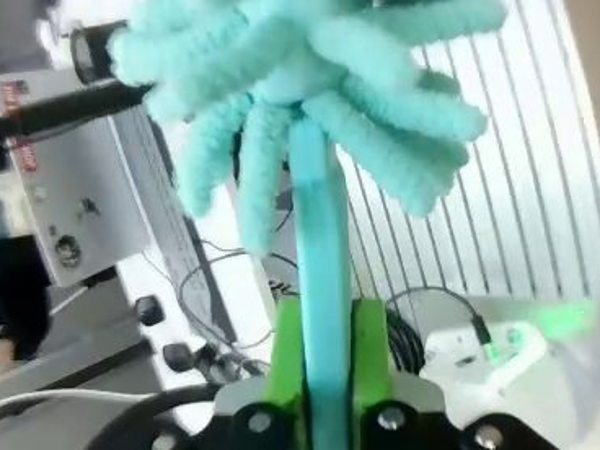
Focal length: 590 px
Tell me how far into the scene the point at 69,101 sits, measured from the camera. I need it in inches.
16.0 inches.
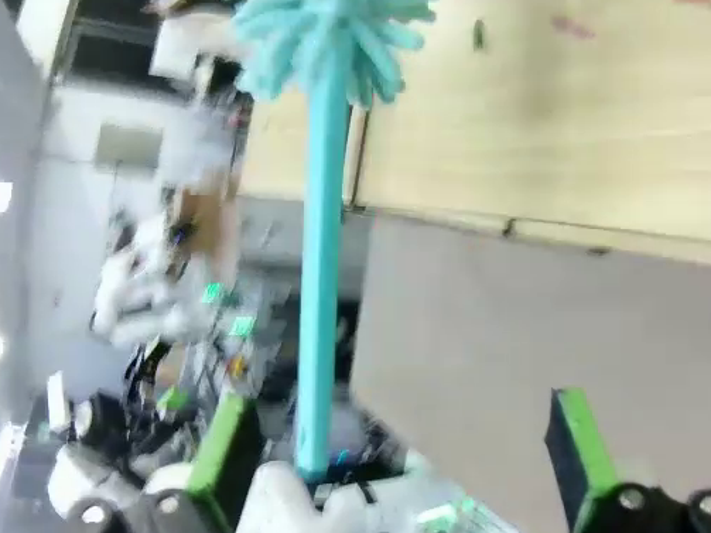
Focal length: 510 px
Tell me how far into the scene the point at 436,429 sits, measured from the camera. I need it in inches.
33.2 inches.
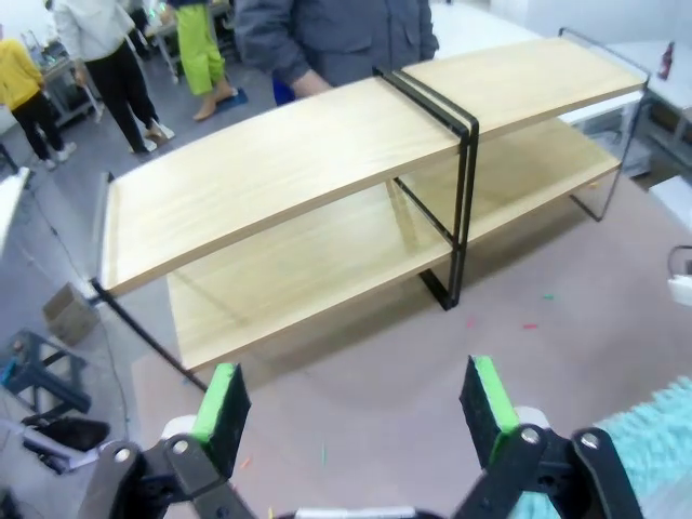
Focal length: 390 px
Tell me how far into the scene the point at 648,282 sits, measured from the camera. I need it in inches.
24.1 inches.
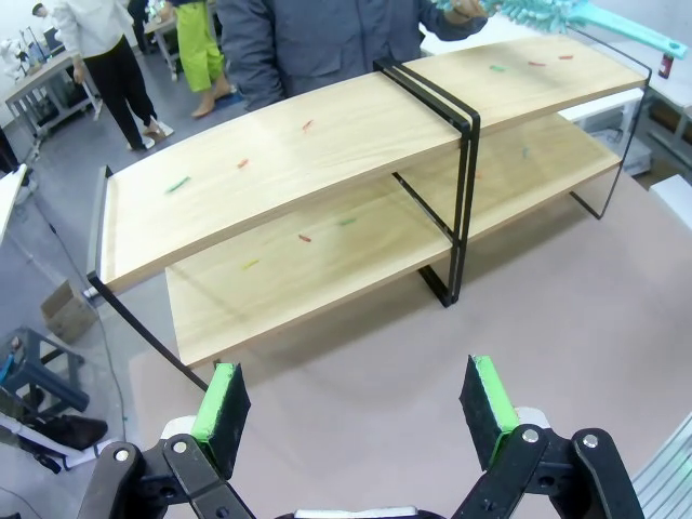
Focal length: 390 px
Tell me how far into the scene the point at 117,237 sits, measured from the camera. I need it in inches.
14.4 inches.
